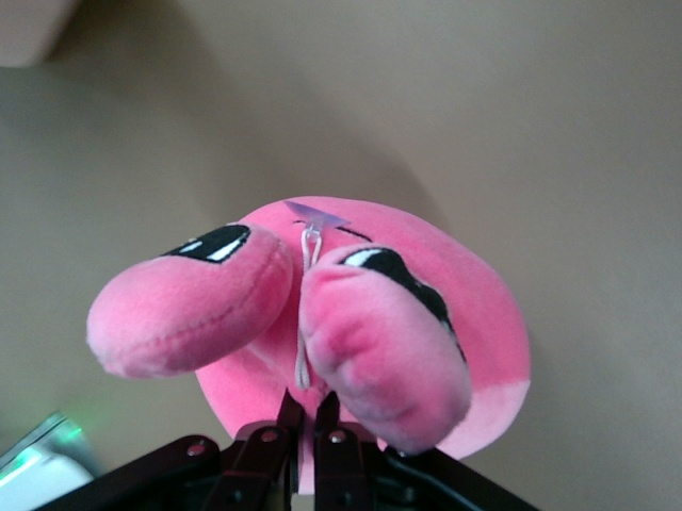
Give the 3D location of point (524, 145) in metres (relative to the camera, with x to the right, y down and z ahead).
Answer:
(0.128, -0.079, 0.290)

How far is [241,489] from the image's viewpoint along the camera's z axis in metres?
0.090

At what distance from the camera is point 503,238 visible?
1.015 ft

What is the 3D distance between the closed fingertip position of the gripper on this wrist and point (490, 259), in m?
0.204

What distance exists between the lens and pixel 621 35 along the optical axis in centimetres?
25.8

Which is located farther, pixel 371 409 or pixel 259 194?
pixel 259 194

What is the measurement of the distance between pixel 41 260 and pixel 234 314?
0.490 metres

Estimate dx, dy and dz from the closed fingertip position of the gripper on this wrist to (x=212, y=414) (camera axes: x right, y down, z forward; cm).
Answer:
(-13.2, 11.2, 28.3)

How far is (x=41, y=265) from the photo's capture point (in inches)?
18.90

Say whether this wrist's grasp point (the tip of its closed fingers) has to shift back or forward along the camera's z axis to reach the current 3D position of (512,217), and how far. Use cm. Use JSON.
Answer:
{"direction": "forward", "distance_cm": 14.0}

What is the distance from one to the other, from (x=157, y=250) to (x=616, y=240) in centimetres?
40.4

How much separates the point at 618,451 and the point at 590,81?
27.8cm

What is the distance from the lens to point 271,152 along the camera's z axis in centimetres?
35.3

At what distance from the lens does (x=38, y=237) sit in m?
0.470

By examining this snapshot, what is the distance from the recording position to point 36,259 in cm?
48.0

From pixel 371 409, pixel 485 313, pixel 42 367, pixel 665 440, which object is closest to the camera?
pixel 371 409

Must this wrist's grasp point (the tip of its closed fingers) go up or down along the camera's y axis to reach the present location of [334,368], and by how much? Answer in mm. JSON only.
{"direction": "up", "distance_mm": 32}

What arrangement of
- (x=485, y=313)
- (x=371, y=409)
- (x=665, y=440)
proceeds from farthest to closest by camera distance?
1. (x=665, y=440)
2. (x=485, y=313)
3. (x=371, y=409)

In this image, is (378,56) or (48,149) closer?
(378,56)

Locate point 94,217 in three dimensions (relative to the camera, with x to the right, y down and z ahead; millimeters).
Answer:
(-266, -42, 436)

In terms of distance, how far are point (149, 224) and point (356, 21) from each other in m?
0.272

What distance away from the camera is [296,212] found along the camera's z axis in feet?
0.505

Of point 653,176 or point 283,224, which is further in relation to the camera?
point 653,176

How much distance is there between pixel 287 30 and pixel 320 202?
22.8cm

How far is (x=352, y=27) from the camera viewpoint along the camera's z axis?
1.011 ft

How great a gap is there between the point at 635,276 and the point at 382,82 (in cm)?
23.0

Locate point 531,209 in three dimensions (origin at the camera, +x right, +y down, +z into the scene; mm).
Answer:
(136, -35, 298)
